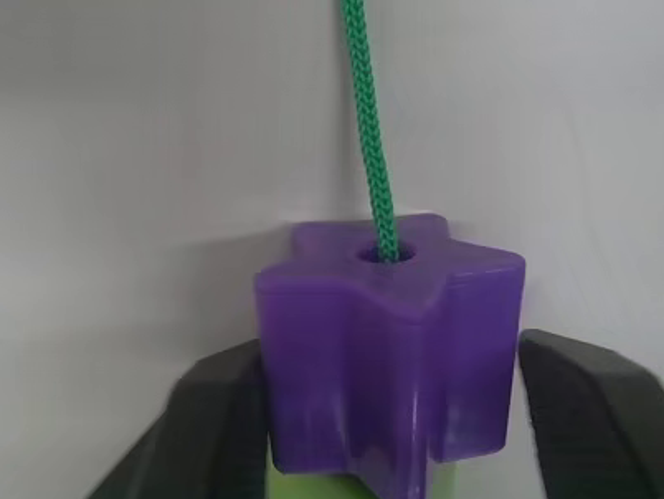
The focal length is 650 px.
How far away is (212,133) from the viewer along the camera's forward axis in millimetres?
94

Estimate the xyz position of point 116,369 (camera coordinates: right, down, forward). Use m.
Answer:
(-0.035, 0.019, 0.105)

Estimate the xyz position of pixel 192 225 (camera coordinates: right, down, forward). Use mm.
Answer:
(-21, -3, 98)

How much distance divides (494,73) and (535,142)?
0.012 metres

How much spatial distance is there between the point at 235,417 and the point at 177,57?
1.92 inches

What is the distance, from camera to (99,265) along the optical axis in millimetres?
99

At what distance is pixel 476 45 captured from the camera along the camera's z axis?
0.092 m

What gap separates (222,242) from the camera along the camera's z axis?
100mm

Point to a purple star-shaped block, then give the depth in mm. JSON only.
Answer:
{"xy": [390, 332], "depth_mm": 75}

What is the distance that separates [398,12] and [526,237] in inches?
1.54

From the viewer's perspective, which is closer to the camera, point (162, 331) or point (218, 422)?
point (218, 422)

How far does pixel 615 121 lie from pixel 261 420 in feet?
0.222

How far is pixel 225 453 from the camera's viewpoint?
0.068 metres

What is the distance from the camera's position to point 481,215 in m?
0.101

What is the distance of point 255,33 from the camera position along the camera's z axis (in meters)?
0.089

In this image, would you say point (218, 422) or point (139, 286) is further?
point (139, 286)

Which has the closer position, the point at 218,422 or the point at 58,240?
the point at 218,422

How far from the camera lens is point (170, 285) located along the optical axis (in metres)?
0.101
